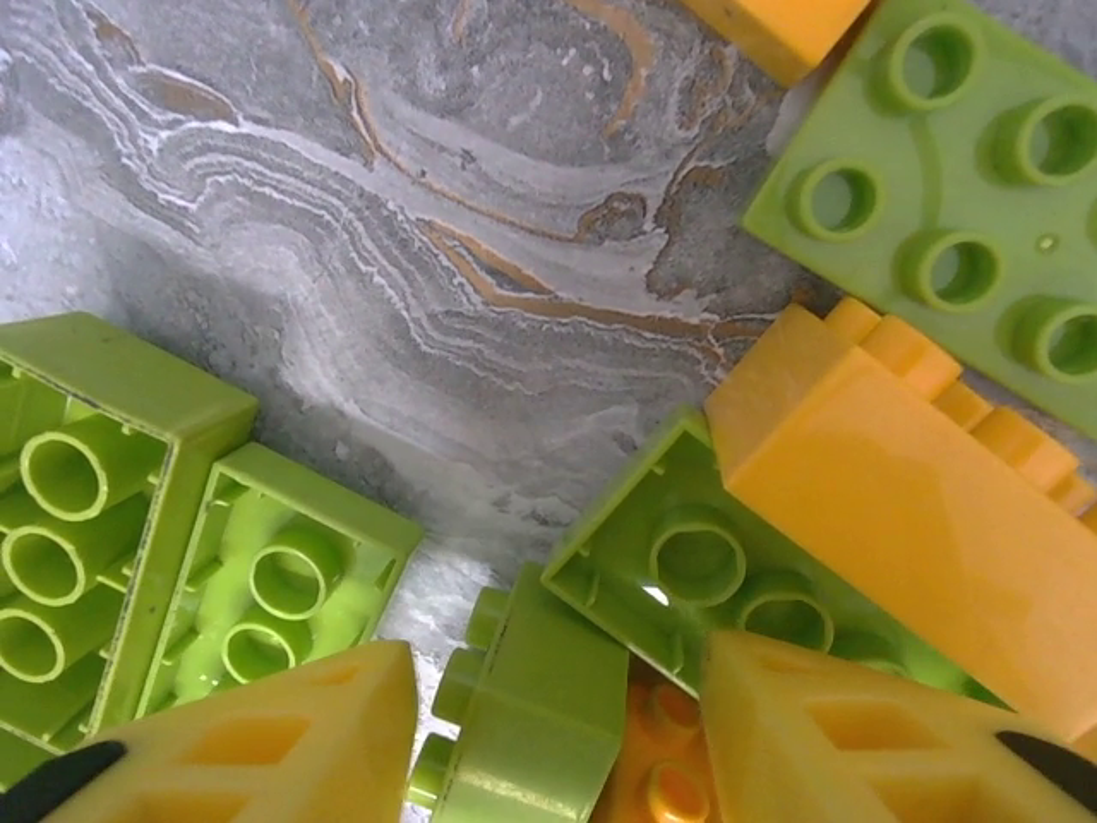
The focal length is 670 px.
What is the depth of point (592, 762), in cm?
8.0
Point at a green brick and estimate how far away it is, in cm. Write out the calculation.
Position in the image: (532, 695)
Edge pixels: (443, 681), (621, 734)
Size in pixels = sqrt((621 - 443)^2 + (734 - 681)^2) = 186 px
True size ≈ 2.3 cm
Depth = focal length * true size / size in pixels = 670 * 2.3 / 186 = 8.3 cm
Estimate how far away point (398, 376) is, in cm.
10.4
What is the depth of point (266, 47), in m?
0.093
